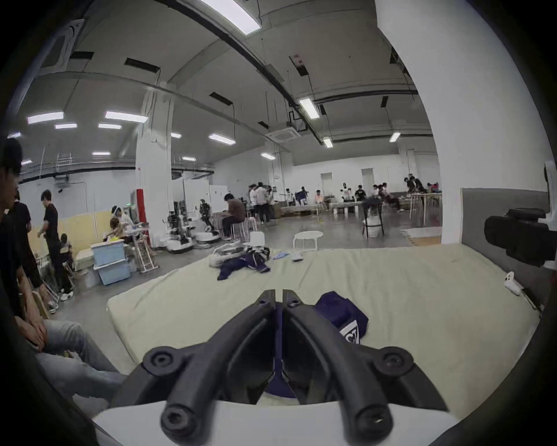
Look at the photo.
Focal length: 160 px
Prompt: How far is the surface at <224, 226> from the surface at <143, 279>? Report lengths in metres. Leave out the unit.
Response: 2.632

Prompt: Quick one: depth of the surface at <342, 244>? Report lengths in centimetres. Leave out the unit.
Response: 280.6

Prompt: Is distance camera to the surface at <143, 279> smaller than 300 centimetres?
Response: yep

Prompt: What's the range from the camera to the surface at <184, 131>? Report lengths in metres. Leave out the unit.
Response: 5.946

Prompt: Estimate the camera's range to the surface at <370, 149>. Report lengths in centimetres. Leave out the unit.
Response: 675.9

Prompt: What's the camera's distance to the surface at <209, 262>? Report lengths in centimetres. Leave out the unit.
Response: 102.6

